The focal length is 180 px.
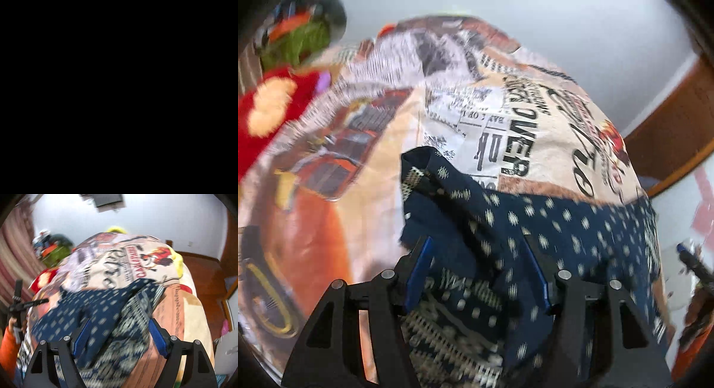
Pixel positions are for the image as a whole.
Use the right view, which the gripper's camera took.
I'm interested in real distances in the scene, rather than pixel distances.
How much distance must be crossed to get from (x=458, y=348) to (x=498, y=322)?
0.170 ft

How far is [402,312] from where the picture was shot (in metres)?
0.061

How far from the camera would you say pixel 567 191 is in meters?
0.257

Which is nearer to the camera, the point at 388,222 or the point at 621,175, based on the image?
the point at 388,222

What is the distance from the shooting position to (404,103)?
0.781 ft

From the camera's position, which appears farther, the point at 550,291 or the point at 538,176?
the point at 538,176

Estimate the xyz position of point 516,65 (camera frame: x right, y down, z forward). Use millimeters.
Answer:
(117, -365, 428)

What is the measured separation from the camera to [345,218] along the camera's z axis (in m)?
0.157

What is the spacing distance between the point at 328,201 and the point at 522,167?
0.256 meters

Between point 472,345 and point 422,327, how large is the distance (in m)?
0.057

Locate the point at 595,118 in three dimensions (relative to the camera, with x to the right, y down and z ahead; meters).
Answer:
(0.331, -0.204, 0.402)

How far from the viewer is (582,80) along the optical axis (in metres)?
1.209

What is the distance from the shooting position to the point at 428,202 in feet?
0.647

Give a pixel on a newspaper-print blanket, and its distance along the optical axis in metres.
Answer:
[506, 125], 0.255 metres

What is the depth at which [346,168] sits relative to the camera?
17.7 cm

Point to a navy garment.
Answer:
(550, 227)

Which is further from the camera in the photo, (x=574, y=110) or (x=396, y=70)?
(x=574, y=110)

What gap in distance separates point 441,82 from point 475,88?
83 mm

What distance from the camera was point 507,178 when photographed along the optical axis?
25.2 cm
